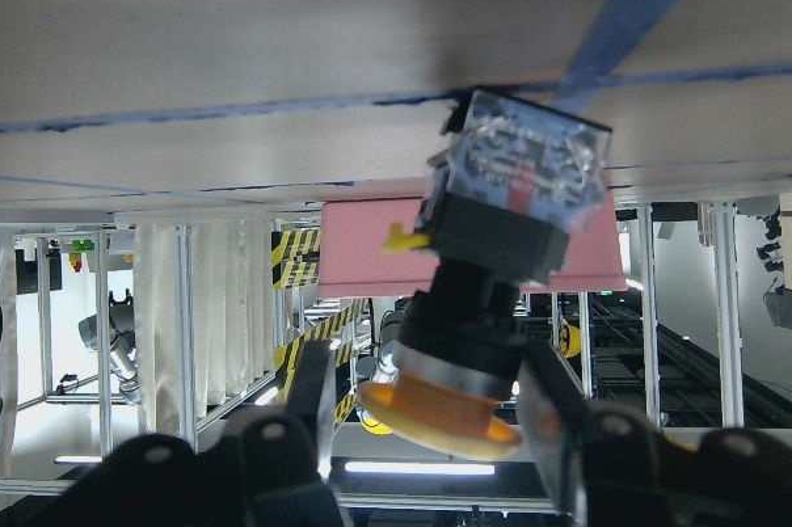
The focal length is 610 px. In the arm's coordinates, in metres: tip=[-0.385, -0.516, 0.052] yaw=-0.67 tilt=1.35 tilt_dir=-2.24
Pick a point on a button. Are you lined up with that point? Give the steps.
Button: at (449, 414)
Going straight down, the gripper lands at: (417, 111)
Offset right in the picture ≈ 0.003 m
Offset up in the picture ≈ 0.023 m, ignoring height (the point only appears below the landing spot because of the viewpoint)
Picture right, in the arm's axes = (cos(yaw), sin(yaw)) = (cos(-0.67), sin(-0.67)) = (0.784, -0.621)
Picture up, in the arm's axes = (-sin(yaw), cos(yaw)) = (0.621, 0.784)
Move = offset right * picture right + offset up * picture up = 0.003 * (0.784, -0.621) + 0.023 * (0.621, 0.784) = (0.017, 0.016) m
Goal = tip + move = (-0.385, -0.516) + (0.017, 0.016) = (-0.368, -0.500) m
Length of the move = sqrt(0.017^2 + 0.016^2) = 0.023 m
Lined up (within 0.02 m)? 0.023 >= 0.02, so no
